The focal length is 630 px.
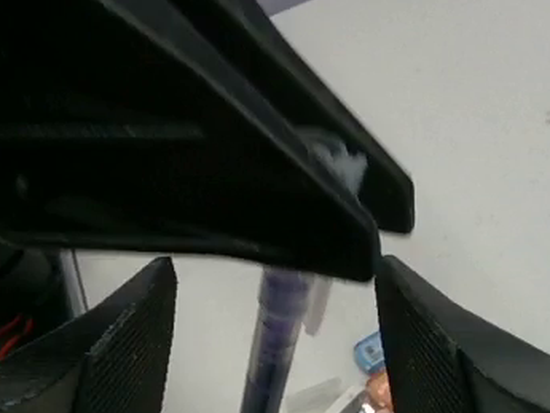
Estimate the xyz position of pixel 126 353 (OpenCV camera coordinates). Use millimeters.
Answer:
(-25, 24, 105)

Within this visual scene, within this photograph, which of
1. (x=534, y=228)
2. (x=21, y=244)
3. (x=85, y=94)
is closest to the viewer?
(x=85, y=94)

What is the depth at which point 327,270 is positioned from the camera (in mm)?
118

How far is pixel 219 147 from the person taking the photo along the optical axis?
11.0 centimetres

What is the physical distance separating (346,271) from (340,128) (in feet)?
0.092

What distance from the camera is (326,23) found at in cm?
72.3

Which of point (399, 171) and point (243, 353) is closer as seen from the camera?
point (399, 171)

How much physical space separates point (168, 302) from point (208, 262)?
41.8cm

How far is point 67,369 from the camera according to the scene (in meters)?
0.083

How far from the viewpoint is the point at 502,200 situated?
0.543 m

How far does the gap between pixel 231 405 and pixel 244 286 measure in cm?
10.1

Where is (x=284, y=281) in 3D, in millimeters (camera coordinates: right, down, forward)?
(2, 15, 124)

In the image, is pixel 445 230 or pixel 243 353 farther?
pixel 445 230

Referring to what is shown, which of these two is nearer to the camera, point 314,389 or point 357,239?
point 357,239

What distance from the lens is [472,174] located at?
0.565 m

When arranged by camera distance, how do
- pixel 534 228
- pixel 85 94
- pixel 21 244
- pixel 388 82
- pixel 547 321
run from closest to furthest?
pixel 85 94, pixel 21 244, pixel 547 321, pixel 534 228, pixel 388 82

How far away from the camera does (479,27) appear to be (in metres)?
0.674

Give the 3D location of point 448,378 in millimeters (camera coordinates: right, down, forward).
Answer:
(25, 25, 91)

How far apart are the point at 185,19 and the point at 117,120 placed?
22mm

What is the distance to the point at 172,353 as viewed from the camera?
1.682 ft

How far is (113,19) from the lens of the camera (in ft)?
0.323

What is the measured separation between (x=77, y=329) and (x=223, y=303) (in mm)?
433
